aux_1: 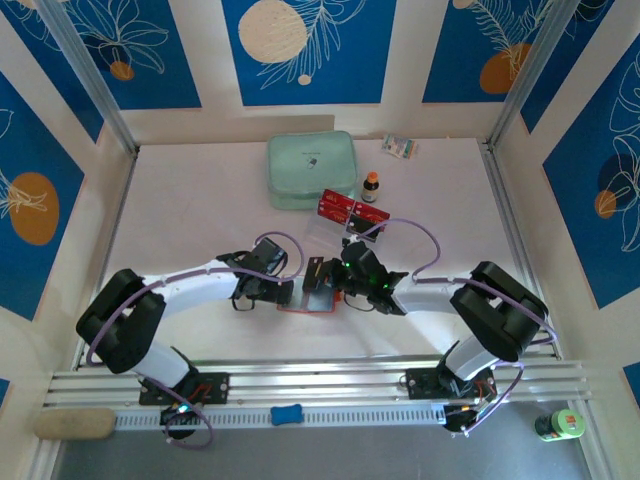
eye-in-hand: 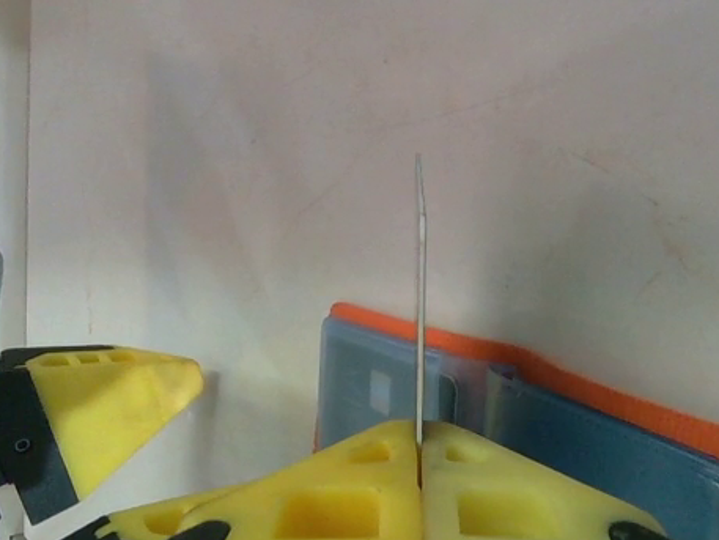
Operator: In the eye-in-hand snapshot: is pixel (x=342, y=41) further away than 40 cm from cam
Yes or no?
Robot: no
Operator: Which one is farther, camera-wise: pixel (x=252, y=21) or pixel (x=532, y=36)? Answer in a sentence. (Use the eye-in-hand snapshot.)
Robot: Measured from the camera, the farther of pixel (x=252, y=21) and pixel (x=532, y=36) is pixel (x=252, y=21).
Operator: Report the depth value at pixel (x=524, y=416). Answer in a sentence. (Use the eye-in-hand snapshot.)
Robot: The camera is separated from pixel (x=524, y=416) by 13.1 cm.
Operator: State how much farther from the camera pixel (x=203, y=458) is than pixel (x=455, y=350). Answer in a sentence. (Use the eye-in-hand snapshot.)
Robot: The distance from the camera to pixel (x=203, y=458) minus the distance to pixel (x=455, y=350) comes out to 12.6 cm.
